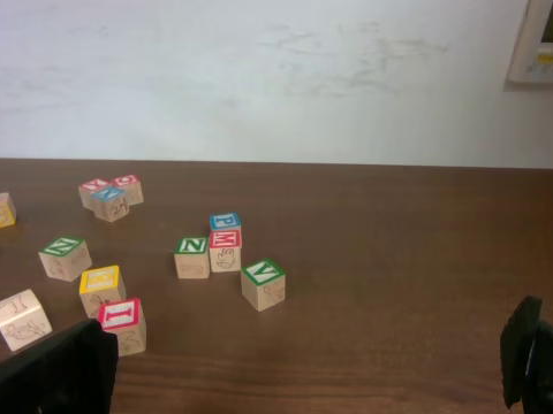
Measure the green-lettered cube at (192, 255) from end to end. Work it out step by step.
Physical span ≈ 4.0 cm
Opposite edges: (192, 237), (192, 277)
Span in the image = 277 - 237 = 40 px
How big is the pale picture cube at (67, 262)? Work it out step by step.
Physical span ≈ 4.2 cm
Opposite edges: (58, 239), (74, 278)
Span in the image = sqrt((74 - 58)^2 + (278 - 239)^2) = 42 px
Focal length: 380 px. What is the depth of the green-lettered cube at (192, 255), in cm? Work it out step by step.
Depth = focal length * physical span / span in the image = 380 * 4.0 / 40 = 38.0 cm
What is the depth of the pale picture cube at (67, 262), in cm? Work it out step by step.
Depth = focal length * physical span / span in the image = 380 * 4.2 / 42 = 38.0 cm
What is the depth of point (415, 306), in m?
0.344
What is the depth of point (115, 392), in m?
0.263
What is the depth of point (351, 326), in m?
0.321
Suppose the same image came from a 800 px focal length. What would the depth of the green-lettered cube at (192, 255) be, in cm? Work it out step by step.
Depth = focal length * physical span / span in the image = 800 * 4.0 / 40 = 80.0 cm
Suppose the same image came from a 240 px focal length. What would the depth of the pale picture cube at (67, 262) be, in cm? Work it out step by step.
Depth = focal length * physical span / span in the image = 240 * 4.2 / 42 = 24.0 cm
